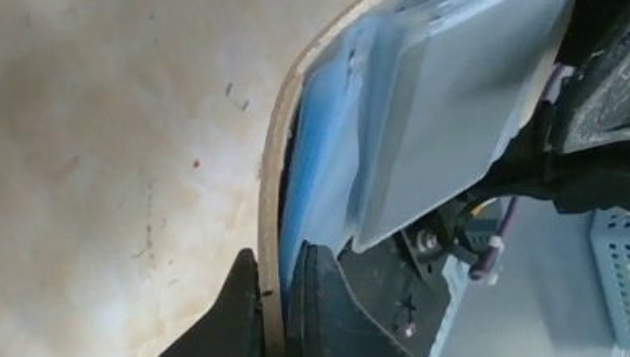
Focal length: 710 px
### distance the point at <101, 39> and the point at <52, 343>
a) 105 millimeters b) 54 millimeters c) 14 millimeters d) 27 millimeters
a

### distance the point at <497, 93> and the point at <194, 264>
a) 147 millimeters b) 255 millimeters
a

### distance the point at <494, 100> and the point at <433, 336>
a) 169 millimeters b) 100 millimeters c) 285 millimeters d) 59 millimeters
c

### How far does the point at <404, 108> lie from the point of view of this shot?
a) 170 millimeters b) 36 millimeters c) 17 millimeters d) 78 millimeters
a

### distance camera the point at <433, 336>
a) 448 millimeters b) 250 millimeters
a

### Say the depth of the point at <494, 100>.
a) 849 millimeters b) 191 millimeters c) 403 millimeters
b

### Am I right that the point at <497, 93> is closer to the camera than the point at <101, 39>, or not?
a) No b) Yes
b

